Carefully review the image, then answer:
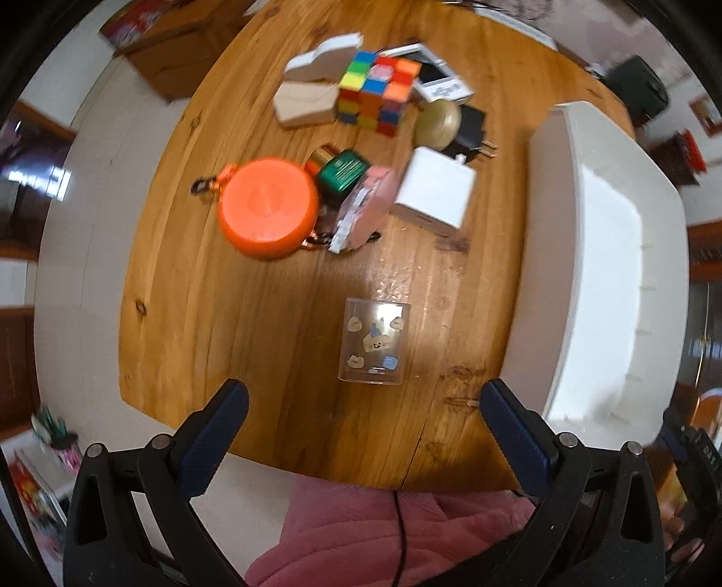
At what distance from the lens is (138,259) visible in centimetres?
21.1

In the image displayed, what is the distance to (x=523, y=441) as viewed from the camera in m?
0.069

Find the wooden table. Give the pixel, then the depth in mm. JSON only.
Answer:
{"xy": [280, 289], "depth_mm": 218}

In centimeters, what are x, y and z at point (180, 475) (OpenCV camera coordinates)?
(-5.1, 4.8, 5.3)

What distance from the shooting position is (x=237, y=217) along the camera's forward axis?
6.74 inches

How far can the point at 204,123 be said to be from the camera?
213 millimetres

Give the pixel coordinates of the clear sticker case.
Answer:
(373, 340)

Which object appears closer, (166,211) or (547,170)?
(547,170)

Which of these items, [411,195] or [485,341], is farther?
[485,341]

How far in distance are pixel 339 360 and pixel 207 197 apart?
0.190 meters

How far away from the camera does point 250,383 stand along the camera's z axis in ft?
0.713

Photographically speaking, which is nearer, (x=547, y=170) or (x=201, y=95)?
(x=547, y=170)

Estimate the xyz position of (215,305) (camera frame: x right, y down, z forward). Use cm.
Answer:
(-12.7, 0.3, 21.6)

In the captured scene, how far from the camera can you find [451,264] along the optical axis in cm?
22.2

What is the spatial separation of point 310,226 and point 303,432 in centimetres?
17.1

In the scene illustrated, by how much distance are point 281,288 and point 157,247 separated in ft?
0.460

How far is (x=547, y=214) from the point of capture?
180mm

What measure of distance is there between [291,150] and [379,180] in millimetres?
102

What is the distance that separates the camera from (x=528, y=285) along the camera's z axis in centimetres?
19.8

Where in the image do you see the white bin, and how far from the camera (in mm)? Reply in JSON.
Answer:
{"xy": [600, 280], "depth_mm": 226}
